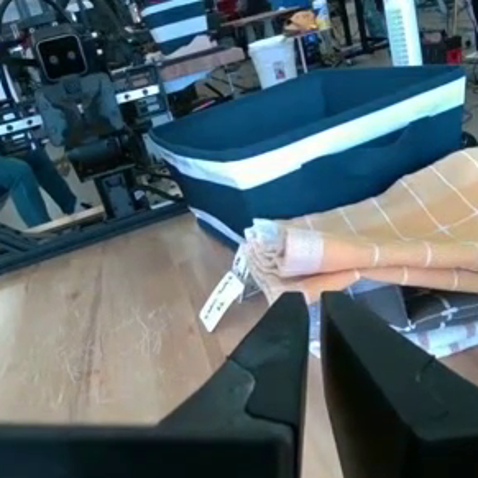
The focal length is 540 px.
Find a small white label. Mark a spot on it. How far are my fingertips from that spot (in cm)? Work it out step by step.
Where the fingertips would meet: pixel (313, 325), depth ≈ 10.9 cm
Small white label: pixel (229, 288), depth ≈ 48.5 cm
Forward = object depth - fingertip depth = 48.5 - 10.9 = 37.6 cm
Right of the fingertips ≈ -4.0 cm
Down from the fingertips ≈ 3.0 cm
Total distance = √(forward² + right² + down²) = √(37.6² + (-4.0)² + 3.0²) = 37.9 cm
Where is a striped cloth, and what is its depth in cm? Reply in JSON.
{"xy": [408, 248], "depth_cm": 31.9}
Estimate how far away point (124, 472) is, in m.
0.035
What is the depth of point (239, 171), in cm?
47.0
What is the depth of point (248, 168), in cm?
47.1
